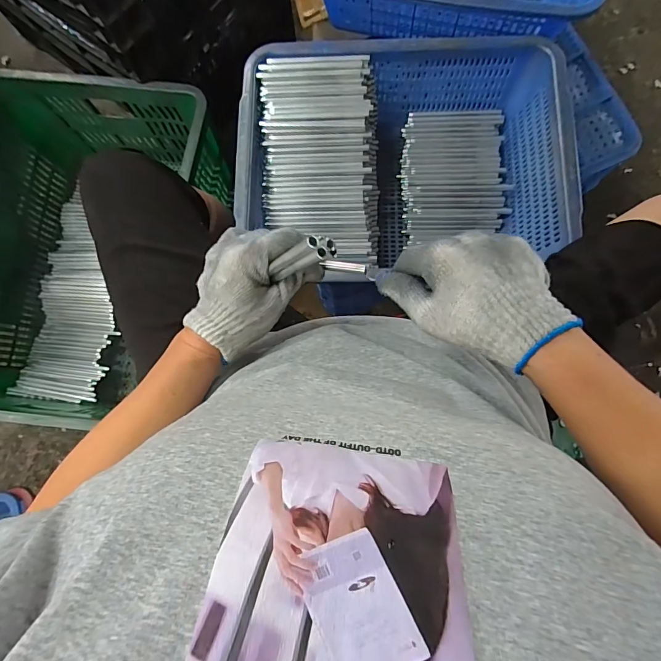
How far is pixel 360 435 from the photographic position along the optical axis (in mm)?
204

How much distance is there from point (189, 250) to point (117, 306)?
0.333 ft

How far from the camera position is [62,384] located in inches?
31.31

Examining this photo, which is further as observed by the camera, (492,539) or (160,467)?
(160,467)

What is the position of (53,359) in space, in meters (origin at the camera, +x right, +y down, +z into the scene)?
(-0.594, 0.063, 0.825)

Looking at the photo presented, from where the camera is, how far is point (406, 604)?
13.4 cm

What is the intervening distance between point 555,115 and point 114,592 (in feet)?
2.144

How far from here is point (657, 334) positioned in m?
0.823

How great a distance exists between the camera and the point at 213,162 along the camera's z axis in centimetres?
79.3

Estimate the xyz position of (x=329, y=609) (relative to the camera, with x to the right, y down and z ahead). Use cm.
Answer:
(0.0, 9.9, 13.6)

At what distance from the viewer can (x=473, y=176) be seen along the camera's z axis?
0.595m

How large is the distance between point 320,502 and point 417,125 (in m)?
0.627

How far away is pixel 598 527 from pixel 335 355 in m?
0.199

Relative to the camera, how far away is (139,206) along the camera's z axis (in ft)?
1.349

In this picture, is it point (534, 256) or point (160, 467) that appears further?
point (534, 256)

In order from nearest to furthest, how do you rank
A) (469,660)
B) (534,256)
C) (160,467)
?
(469,660), (160,467), (534,256)

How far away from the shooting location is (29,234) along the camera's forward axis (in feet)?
2.767

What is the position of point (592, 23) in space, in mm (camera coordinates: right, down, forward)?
(645, -757, 948)

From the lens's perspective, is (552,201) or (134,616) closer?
(134,616)

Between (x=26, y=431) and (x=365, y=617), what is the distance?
105.7 cm

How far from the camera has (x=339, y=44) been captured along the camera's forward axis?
55.5 cm

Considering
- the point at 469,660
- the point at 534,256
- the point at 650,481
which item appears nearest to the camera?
the point at 469,660

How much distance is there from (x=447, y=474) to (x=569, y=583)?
58 millimetres
